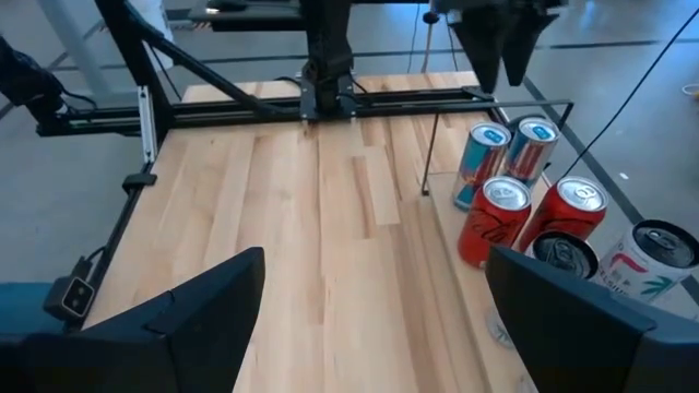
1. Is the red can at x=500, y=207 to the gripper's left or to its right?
Right, I think.
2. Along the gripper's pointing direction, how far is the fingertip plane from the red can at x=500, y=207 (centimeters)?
Close to 27.2 cm.
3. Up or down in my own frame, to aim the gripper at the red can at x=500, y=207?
You'd move down.
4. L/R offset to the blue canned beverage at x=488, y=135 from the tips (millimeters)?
Close to 178 mm right.
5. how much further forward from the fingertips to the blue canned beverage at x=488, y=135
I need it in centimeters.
Roughly 37.2 cm ahead of the tips.
